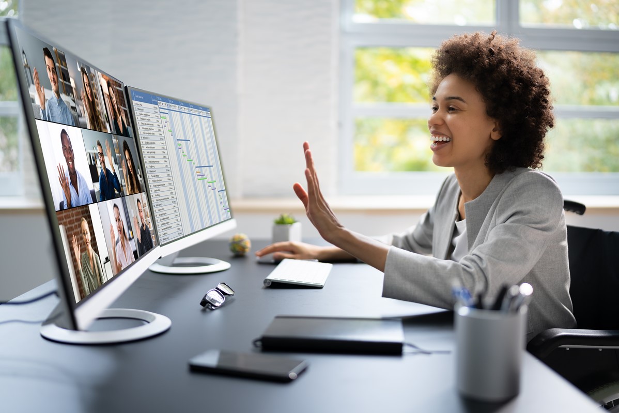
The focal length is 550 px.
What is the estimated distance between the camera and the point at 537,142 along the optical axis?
56.3 inches

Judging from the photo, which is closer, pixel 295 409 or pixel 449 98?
pixel 295 409

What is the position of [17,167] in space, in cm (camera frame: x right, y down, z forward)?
(-178, -24, 332)

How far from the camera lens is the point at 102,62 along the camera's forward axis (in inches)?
122

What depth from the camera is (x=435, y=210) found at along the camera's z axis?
1769mm

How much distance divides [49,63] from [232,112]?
2.34 meters

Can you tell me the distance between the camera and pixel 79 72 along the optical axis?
3.03ft

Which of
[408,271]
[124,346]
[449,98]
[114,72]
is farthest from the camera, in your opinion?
[114,72]

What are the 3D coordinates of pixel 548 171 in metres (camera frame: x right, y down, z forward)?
(1.59, -0.23, 3.64)

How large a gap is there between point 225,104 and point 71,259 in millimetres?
2470

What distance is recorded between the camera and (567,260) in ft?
4.26

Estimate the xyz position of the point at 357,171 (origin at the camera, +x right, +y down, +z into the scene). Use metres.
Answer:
(0.31, -0.22, 3.51)

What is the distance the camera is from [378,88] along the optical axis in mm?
3469

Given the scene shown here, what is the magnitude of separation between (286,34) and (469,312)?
276 centimetres

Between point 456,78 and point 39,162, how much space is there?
1.09 meters

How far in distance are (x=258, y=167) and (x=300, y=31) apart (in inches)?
32.7

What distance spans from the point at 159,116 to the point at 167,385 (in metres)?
0.78

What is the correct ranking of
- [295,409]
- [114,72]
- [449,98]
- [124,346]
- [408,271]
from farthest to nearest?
[114,72], [449,98], [408,271], [124,346], [295,409]

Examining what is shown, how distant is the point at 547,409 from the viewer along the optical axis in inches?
26.0

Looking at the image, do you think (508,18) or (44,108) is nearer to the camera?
(44,108)

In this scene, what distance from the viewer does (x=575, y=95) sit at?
3582 mm

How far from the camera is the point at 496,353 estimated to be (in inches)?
26.3

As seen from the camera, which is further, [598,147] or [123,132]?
[598,147]
